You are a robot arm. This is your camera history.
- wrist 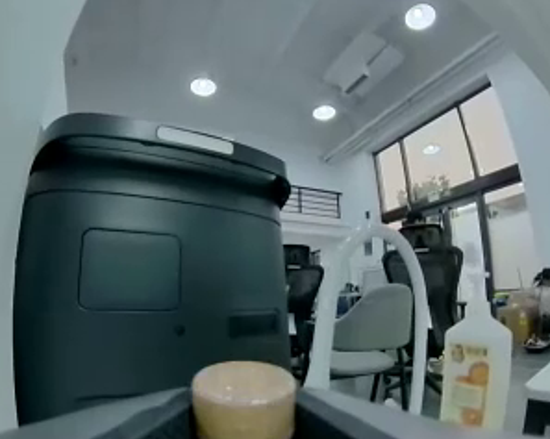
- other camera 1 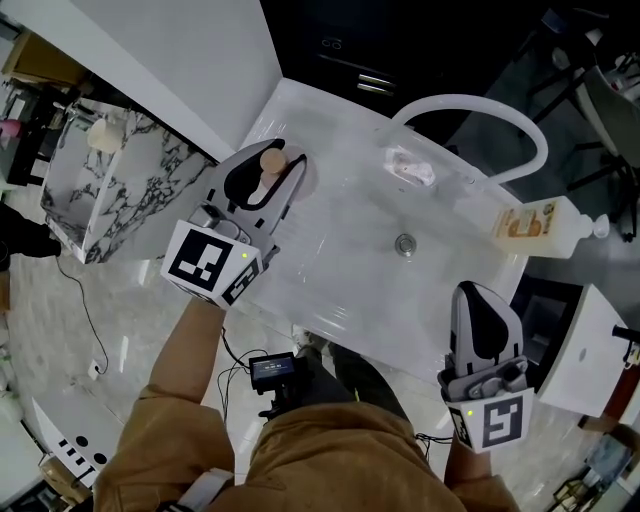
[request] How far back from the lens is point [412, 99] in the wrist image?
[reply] approximately 5.03 m
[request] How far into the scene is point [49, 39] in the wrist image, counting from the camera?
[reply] approximately 0.25 m
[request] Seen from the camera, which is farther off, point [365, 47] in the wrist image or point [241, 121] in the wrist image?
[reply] point [241, 121] in the wrist image
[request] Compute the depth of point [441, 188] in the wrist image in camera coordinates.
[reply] approximately 5.28 m
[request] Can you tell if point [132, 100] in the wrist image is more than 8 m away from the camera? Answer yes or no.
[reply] no
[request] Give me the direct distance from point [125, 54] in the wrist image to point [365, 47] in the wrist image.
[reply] approximately 3.98 m
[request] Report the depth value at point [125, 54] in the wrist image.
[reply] approximately 3.97 m
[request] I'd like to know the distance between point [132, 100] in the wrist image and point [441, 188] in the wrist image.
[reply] approximately 6.19 m
